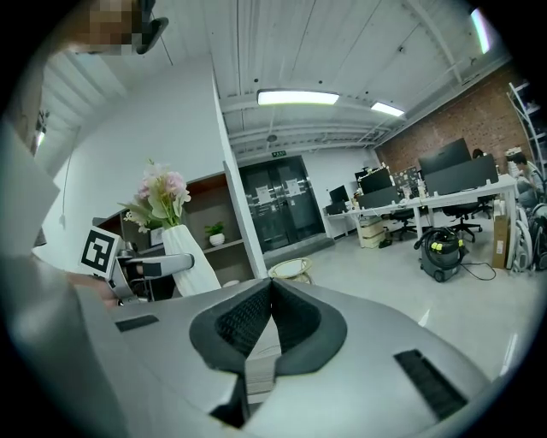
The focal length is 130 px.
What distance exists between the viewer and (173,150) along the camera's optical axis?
0.595 meters

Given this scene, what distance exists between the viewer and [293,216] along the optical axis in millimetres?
3510

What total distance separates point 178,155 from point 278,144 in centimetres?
302.9

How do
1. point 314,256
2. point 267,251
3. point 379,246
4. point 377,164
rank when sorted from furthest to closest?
point 377,164 → point 267,251 → point 314,256 → point 379,246

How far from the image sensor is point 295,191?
3558mm

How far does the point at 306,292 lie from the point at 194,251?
0.618ft

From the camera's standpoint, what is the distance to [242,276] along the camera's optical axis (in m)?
0.573

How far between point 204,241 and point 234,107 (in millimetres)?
1903

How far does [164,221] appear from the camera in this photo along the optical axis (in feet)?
0.586

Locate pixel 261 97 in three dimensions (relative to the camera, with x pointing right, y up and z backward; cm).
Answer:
(-13.3, 142.4, -121.3)

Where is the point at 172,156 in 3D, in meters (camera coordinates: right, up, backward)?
(-0.580, 0.353, -0.591)

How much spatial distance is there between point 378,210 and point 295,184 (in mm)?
2278

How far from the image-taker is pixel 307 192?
141.28 inches

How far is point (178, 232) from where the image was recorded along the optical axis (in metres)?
0.185

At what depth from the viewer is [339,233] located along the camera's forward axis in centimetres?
355.3

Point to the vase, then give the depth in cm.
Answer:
[202,275], 17.9 cm

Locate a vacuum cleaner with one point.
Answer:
[442,251]

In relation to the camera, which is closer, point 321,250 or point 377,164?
point 321,250

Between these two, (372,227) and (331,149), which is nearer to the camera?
(372,227)
